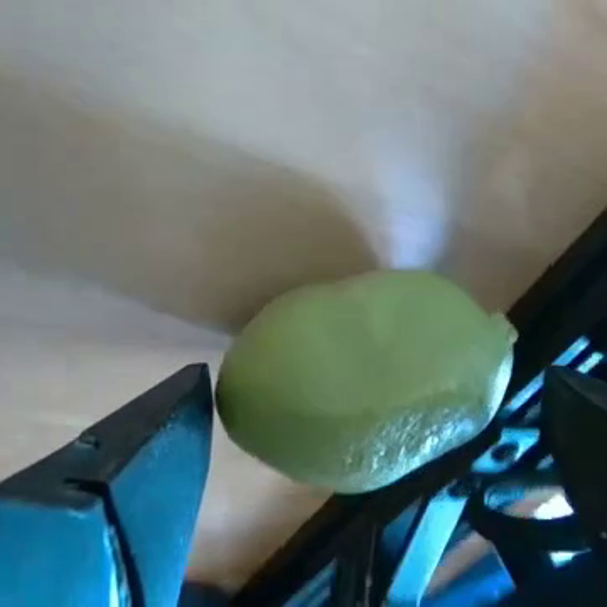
The true width of the green fruit is 59 mm.
The camera is separated from the green fruit by 107 mm.
